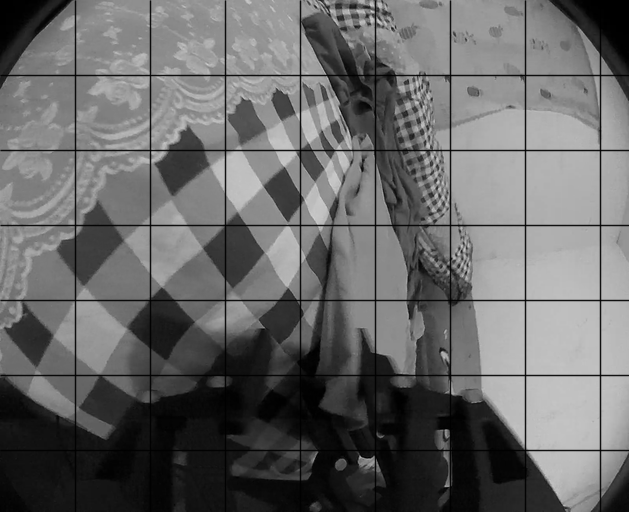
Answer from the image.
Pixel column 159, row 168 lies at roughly 2.4 in from the camera.
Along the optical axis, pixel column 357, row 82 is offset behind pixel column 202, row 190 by 8.6 in.
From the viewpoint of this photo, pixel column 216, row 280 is 3.4 in away.
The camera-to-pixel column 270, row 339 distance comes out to 4.1 in.
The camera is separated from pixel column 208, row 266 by 3.3 in.
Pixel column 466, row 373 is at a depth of 41.5 in.
